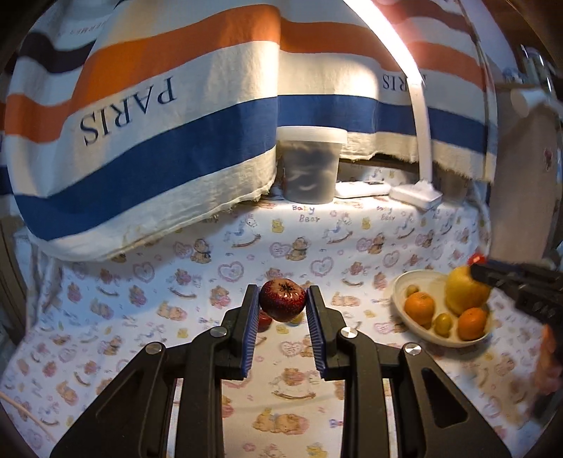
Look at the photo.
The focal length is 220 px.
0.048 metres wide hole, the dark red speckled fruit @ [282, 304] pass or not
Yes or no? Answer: yes
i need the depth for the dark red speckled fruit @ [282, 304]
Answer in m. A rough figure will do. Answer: 0.11 metres
